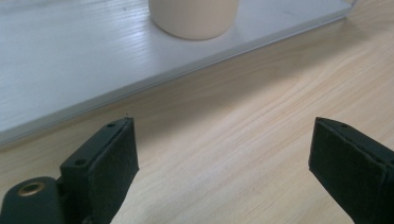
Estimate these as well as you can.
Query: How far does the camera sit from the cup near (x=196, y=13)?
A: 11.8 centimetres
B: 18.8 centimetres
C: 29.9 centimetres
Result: B
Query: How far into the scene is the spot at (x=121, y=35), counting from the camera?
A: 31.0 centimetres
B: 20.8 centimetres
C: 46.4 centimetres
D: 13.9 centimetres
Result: B
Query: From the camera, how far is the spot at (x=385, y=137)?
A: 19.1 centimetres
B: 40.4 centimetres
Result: A
